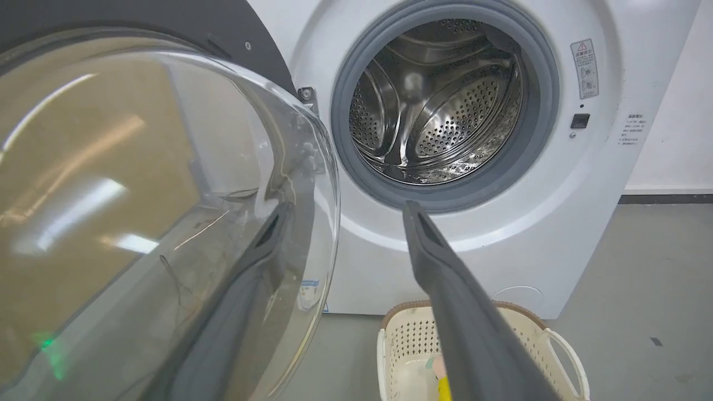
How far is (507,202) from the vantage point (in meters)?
0.472

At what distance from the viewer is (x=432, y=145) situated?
2.655ft

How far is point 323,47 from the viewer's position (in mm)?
377

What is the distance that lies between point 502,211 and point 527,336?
23.4 cm

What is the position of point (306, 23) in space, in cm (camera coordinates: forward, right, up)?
(35.0, -6.1, 22.3)

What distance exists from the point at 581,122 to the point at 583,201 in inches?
5.26

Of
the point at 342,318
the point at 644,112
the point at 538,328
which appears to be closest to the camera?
the point at 644,112

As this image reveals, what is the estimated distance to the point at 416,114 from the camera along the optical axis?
77.7 centimetres

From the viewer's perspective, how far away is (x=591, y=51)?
13.52 inches

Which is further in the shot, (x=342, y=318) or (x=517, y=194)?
(x=342, y=318)

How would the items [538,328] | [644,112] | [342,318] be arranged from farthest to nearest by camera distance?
[342,318] → [538,328] → [644,112]

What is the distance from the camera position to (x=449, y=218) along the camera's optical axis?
1.640 feet

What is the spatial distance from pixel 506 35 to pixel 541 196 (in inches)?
10.42

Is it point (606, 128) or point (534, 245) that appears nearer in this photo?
point (606, 128)

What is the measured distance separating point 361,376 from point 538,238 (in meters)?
0.441

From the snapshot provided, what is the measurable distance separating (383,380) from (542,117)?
1.479ft

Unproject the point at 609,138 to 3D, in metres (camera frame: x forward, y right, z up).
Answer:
(0.380, 0.373, 0.081)

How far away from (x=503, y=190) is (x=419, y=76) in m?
0.422

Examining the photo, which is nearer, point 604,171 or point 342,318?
point 604,171

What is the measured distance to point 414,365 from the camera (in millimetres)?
556

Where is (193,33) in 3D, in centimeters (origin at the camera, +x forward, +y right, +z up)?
(20.3, -12.2, 12.3)

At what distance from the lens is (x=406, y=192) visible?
50.3 centimetres

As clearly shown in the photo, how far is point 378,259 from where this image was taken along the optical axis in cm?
54.5
